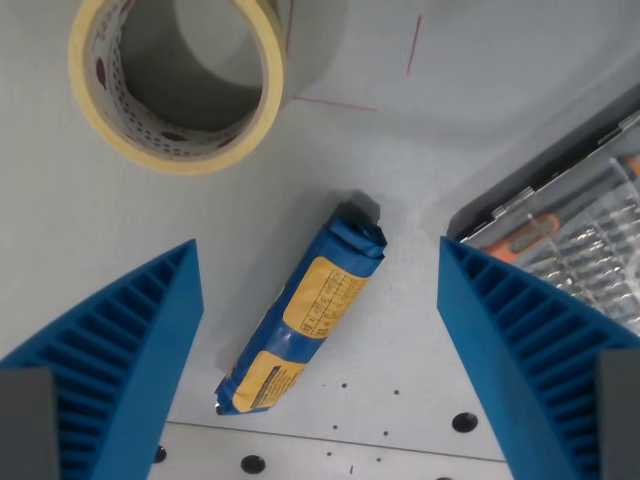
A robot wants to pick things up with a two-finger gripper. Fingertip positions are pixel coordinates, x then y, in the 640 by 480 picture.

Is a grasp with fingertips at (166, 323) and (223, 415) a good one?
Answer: No

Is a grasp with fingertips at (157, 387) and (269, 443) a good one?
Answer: No

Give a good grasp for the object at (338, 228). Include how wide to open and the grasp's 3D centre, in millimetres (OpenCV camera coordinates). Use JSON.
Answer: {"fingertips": [[253, 293], [338, 335]], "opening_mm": 60, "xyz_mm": [-16, 42, 372]}

